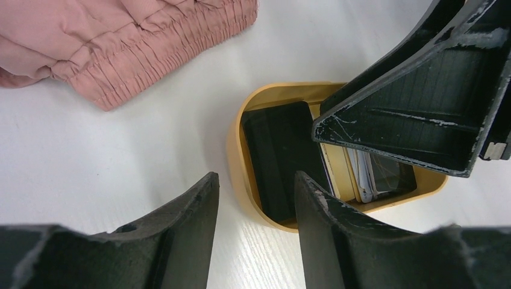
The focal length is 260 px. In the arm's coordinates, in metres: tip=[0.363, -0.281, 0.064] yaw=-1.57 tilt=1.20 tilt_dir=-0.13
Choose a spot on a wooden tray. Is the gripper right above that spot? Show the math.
Wooden tray: at (234, 158)
Going straight down, the gripper lands at: (250, 180)
Gap right in the picture: about -0.008 m
Gap up in the picture: about 0.017 m
Picture right, in the arm's axes = (cos(yaw), sin(yaw)) = (cos(-1.57), sin(-1.57)) = (0.001, -1.000)
Picture up, in the arm's axes = (-sin(yaw), cos(yaw)) = (1.000, 0.001)
Move = gap right * picture right + gap up * picture up = -0.008 * (0.001, -1.000) + 0.017 * (1.000, 0.001) = (0.017, 0.008) m
Goal = tip + move = (0.363, -0.281) + (0.017, 0.008) = (0.380, -0.273) m
Length of the move = sqrt(0.017^2 + 0.008^2) = 0.019 m
Lined up (within 0.02 m)? 0.019 < 0.02, so yes
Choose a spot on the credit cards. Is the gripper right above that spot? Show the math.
Credit cards: at (363, 174)
Going straight down, the gripper lands at: (250, 180)
Gap right in the picture: about 0.104 m
Gap up in the picture: about 0.013 m
Picture right, in the arm's axes = (cos(yaw), sin(yaw)) = (cos(-1.57), sin(-1.57)) = (0.001, -1.000)
Picture up, in the arm's axes = (-sin(yaw), cos(yaw)) = (1.000, 0.001)
Move = gap right * picture right + gap up * picture up = 0.104 * (0.001, -1.000) + 0.013 * (1.000, 0.001) = (0.013, -0.104) m
Goal = tip + move = (0.363, -0.281) + (0.013, -0.104) = (0.376, -0.385) m
Length of the move = sqrt(0.013^2 + (-0.104)^2) = 0.105 m
Lined up (within 0.02 m)? 0.105 >= 0.02, so no
